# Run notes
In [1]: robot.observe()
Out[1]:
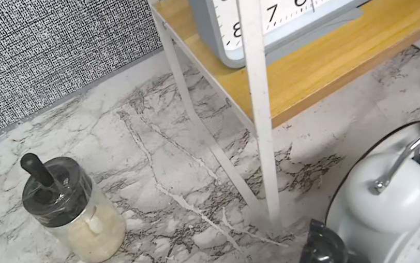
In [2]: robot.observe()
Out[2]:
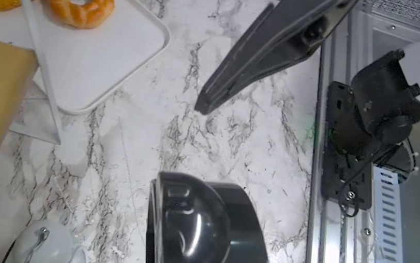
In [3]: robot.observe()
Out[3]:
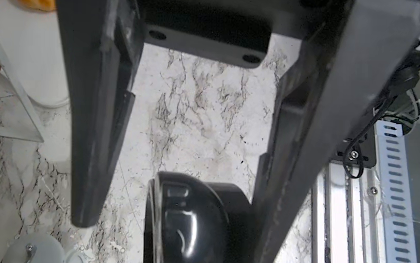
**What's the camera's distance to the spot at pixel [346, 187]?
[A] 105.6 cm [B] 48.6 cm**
[B]

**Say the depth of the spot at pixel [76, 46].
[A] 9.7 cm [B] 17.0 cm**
[A]

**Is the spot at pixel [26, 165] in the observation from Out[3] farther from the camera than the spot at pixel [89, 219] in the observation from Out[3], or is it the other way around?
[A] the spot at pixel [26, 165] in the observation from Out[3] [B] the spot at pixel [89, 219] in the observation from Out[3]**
[A]

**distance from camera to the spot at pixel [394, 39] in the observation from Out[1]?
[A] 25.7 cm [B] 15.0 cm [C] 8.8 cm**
[A]

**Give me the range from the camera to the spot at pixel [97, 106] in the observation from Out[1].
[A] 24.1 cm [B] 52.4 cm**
[B]

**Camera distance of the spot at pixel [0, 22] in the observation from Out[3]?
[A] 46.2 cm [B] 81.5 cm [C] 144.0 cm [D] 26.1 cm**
[A]

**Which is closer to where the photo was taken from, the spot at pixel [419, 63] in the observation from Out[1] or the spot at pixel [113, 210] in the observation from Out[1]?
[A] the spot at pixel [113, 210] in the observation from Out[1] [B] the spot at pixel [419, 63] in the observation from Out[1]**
[A]

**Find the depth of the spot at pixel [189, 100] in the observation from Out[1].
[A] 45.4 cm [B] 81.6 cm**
[A]

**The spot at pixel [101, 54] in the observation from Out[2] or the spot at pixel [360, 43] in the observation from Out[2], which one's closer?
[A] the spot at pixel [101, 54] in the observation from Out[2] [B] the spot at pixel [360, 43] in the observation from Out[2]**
[A]

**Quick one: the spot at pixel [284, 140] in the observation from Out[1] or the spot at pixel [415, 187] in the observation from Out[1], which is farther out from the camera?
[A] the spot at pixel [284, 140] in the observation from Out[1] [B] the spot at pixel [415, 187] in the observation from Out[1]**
[A]

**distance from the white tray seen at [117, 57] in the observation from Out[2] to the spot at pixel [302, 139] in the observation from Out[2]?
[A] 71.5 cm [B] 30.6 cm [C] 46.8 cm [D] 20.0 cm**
[B]

